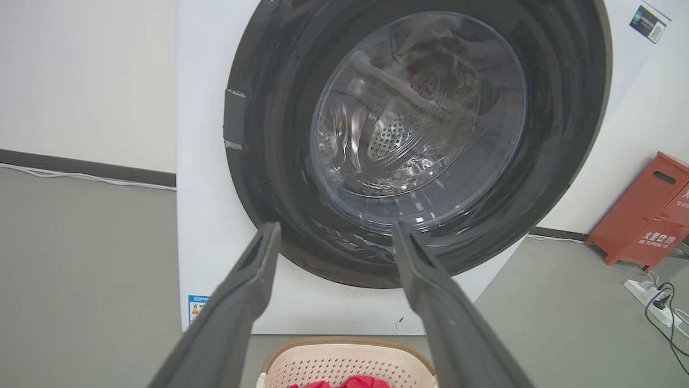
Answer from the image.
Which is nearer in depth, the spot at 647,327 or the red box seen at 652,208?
The nearer one is the spot at 647,327.
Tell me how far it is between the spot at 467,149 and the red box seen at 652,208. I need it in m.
~1.681 meters
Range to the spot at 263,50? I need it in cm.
About 30.2 centimeters from the camera.
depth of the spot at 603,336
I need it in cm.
About 95.8 centimeters.
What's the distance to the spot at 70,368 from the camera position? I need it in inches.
Approximately 18.0 inches.
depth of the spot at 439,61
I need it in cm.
About 39.3 centimeters from the camera.
